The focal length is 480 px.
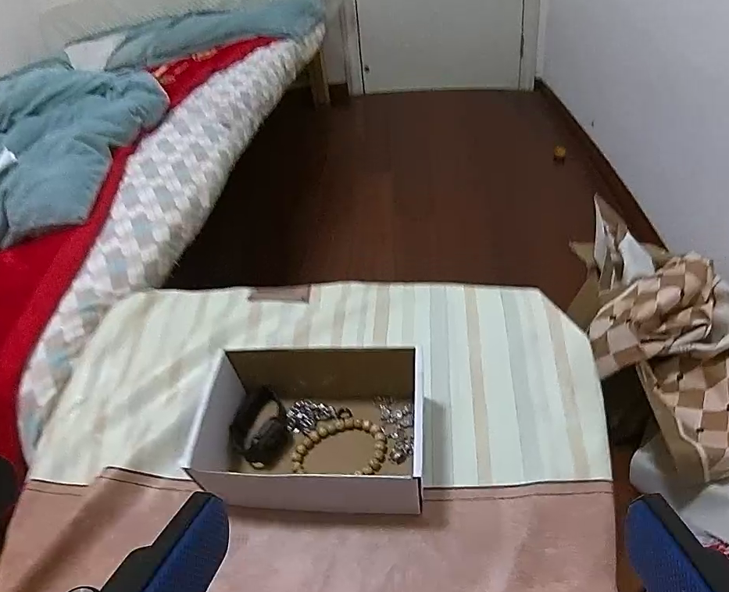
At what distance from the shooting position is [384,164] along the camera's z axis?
5.666 feet

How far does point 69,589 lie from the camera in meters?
0.320

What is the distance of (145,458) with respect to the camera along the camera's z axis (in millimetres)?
407

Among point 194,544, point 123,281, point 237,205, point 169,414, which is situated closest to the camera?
point 194,544

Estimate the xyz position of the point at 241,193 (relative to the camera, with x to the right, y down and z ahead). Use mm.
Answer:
(-447, -376, 1685)

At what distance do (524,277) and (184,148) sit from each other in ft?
2.881

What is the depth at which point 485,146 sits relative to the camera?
1.777 metres

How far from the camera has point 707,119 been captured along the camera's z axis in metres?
0.849

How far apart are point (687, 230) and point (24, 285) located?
1378 millimetres

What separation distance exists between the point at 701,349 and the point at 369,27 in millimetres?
2069

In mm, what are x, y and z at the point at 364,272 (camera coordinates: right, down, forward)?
(-1, -61, 1285)

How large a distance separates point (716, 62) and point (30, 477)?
138.8 centimetres

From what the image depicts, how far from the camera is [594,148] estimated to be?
157.7cm

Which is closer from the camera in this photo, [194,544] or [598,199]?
[194,544]

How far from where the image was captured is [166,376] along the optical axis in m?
0.487

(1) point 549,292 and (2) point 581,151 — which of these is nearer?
(1) point 549,292

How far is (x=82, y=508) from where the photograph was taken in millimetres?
361

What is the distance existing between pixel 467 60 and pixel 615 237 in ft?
5.412

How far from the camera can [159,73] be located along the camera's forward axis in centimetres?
147.5

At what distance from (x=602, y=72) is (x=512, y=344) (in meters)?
1.454

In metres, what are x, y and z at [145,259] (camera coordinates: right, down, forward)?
(-0.335, -0.063, 0.683)

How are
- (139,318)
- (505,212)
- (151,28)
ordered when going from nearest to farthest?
(139,318) < (505,212) < (151,28)

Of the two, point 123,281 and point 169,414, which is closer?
point 169,414
